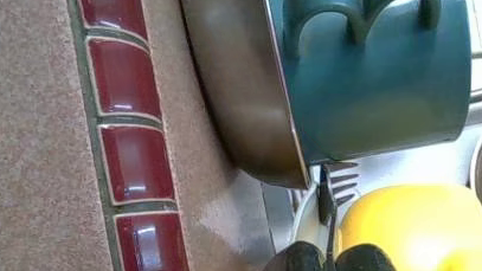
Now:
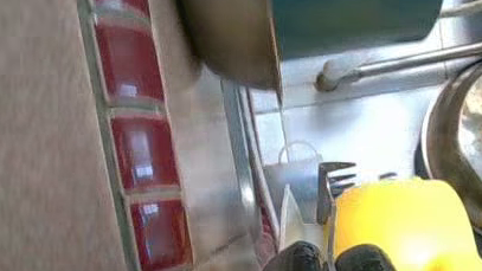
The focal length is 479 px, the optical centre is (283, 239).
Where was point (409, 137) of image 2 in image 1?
[457, 177]
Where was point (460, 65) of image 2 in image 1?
out of view
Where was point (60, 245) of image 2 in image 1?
out of view
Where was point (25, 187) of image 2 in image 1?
out of view
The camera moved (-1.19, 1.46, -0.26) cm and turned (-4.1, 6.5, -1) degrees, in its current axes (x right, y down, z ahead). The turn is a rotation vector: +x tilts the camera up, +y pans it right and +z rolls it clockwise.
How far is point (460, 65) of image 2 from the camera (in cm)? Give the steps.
In image 1: out of view, so can't triangulate
Depth: about 67.9 cm
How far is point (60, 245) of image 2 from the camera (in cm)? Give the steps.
In image 1: out of view, so can't triangulate
Depth: about 10.8 cm
